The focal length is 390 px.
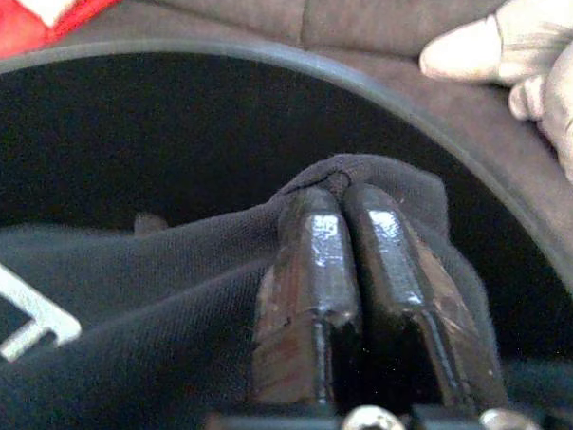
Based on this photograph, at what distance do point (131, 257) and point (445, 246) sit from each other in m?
0.089

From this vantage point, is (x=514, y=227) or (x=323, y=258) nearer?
(x=323, y=258)

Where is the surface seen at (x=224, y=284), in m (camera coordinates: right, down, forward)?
(-0.015, 0.016, 0.090)

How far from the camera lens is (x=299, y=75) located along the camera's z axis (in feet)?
0.554

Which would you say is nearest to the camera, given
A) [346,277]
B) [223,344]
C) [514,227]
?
[346,277]

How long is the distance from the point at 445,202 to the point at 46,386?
0.355ft

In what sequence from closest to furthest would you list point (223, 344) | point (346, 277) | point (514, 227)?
point (346, 277) < point (223, 344) < point (514, 227)

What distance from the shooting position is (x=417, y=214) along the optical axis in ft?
0.352

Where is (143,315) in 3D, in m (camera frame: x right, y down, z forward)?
(-0.031, 0.022, 0.084)

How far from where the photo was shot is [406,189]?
0.107 metres

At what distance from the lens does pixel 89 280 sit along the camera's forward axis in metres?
0.115

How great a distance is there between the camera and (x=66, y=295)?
11.5cm

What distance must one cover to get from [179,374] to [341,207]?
0.050m

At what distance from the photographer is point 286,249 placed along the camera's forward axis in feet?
0.215

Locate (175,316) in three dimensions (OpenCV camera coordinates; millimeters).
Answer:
(-24, 22, 84)

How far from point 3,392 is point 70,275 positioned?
0.050 metres

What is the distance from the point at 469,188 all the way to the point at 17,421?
0.477 ft

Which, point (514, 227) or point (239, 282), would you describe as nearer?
point (239, 282)

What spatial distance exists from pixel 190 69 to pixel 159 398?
0.460 feet

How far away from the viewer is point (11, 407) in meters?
0.071

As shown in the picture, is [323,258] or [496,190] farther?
[496,190]

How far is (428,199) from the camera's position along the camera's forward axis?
0.358 ft

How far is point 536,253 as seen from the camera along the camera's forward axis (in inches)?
5.09
